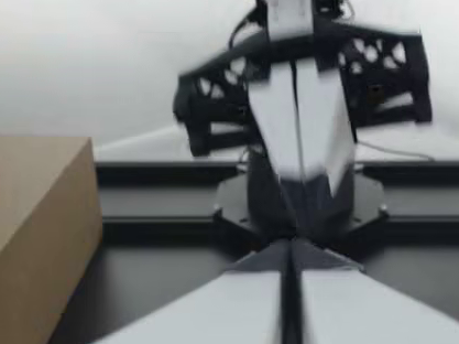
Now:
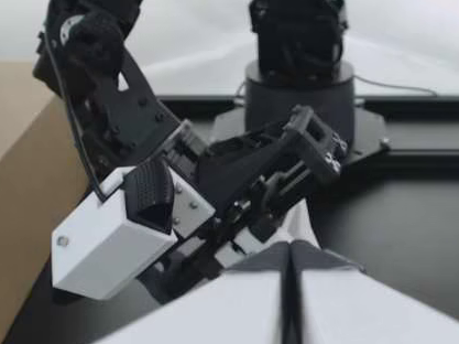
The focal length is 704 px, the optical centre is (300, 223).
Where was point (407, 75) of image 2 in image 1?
[405, 140]
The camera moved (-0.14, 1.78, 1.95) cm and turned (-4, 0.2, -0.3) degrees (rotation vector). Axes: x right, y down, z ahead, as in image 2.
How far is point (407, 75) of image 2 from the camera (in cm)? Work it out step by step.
Match in image 1: (405, 140)
Lens distortion: small
Corrected for the turn = (405, 140) rotated by (4, -0.2, 0.3) degrees = (404, 90)
Shift in y = 90 - 75 = 15 px
Pixels from centre = 90 - 223 = -133 px
Depth = (focal length * move down - pixels from centre * move ahead) / shift = (704 * 1.78 - (-133) * 1.95) / 15 = (1253.12 - (-259.35)) / 15 = 1512.47 / 15 = 100.8 cm
